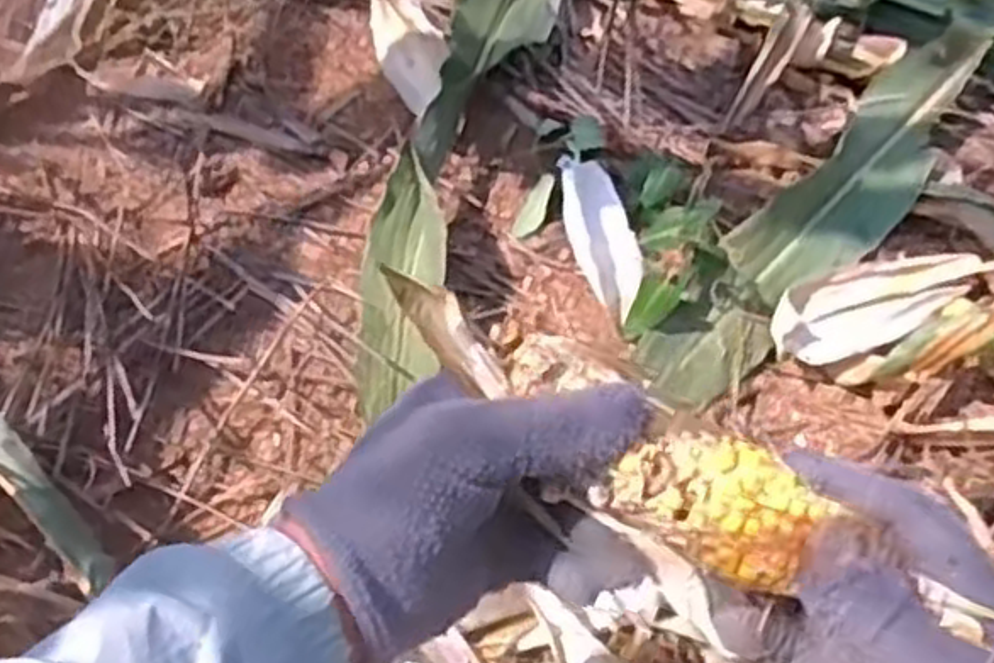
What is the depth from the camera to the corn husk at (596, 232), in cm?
95.4
